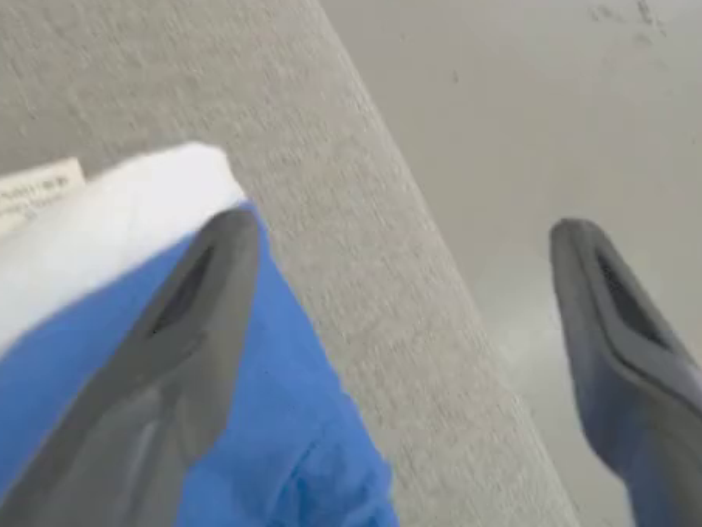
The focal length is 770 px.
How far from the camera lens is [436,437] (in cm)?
24.6

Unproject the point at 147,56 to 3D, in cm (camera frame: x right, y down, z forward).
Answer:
(-6.3, -6.4, 23.5)

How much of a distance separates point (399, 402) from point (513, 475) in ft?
0.155

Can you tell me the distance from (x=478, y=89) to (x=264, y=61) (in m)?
0.594

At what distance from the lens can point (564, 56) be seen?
88.5 cm

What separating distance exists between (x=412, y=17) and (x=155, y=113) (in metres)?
0.636

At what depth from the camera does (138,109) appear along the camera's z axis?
0.227 m

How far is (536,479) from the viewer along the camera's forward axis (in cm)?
26.2

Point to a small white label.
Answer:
[20, 196]

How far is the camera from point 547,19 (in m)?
0.893

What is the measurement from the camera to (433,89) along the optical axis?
0.793m

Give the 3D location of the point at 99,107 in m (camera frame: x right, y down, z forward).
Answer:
(-0.072, -0.045, 0.219)

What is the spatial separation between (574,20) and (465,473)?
2.599 feet

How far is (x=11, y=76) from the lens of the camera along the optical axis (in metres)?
0.207

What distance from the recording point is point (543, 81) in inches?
33.80
